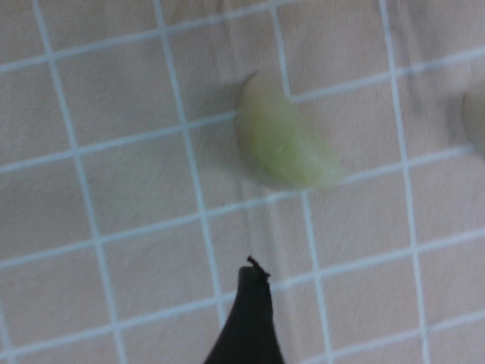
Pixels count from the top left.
The maximum extent of the pale green dumpling is roughly 5 centimetres.
For the pale green dumpling, the width is 4 centimetres.
The depth of the pale green dumpling is 21 centimetres.
